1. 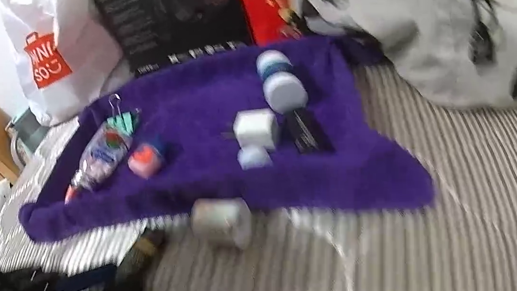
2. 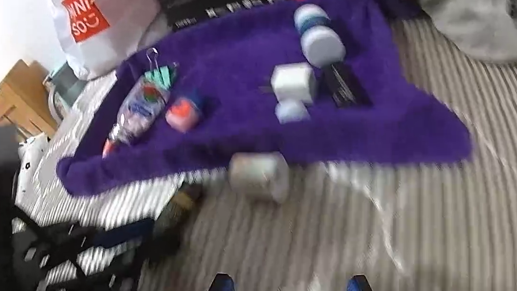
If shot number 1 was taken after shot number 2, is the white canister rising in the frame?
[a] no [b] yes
a
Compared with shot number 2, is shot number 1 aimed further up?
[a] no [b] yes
b
